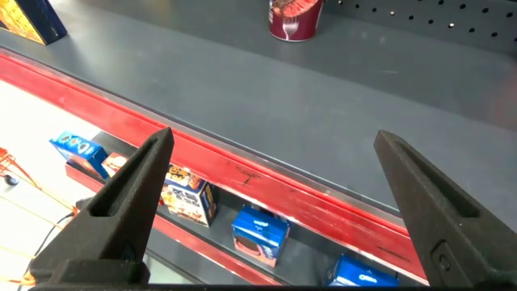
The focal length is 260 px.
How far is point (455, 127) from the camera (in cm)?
29.2
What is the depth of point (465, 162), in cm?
26.2
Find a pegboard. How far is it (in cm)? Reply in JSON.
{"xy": [471, 23], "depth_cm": 36.3}
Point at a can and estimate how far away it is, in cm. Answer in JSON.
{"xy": [293, 13], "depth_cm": 34.9}
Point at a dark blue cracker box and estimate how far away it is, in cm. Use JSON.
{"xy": [83, 153], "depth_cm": 63.3}
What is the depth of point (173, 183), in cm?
49.8
